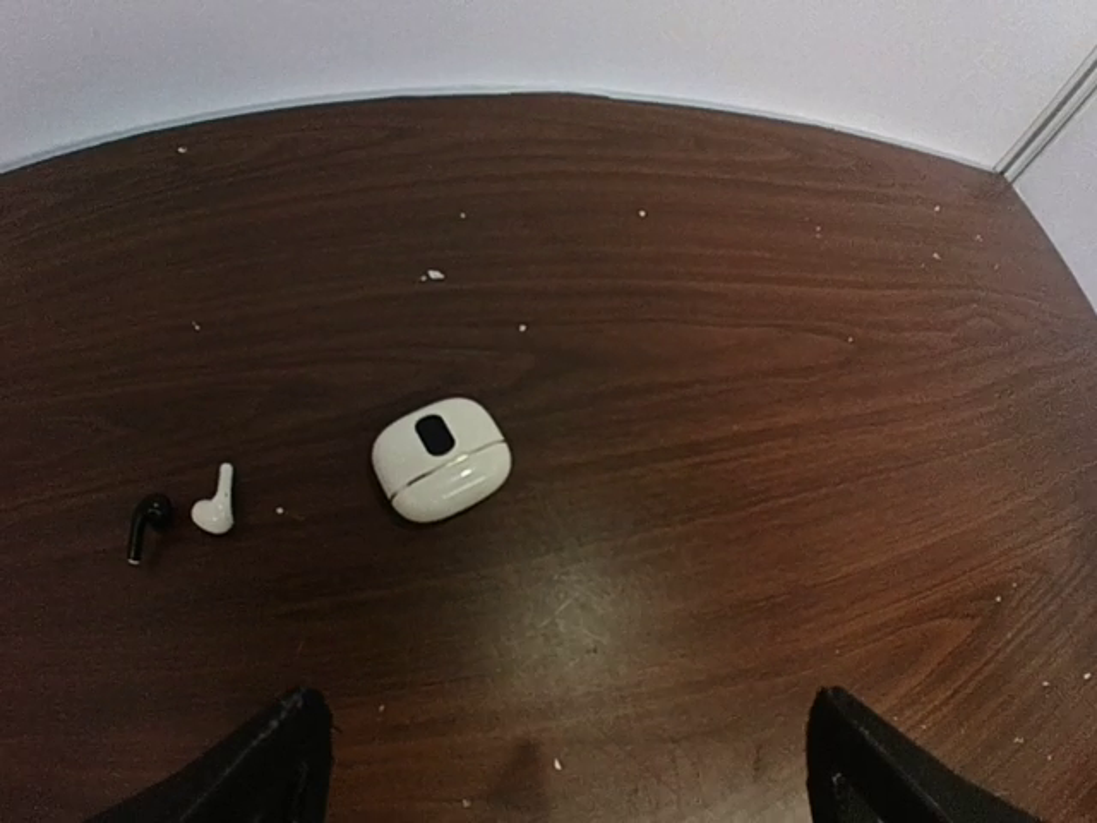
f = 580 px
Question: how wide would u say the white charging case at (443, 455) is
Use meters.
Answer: Around 0.052 meters

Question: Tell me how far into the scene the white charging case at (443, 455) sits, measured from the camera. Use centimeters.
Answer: Around 22.1 centimeters

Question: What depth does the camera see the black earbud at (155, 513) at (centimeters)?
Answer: Around 19.5 centimeters

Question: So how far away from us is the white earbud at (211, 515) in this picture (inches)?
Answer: Around 8.0 inches

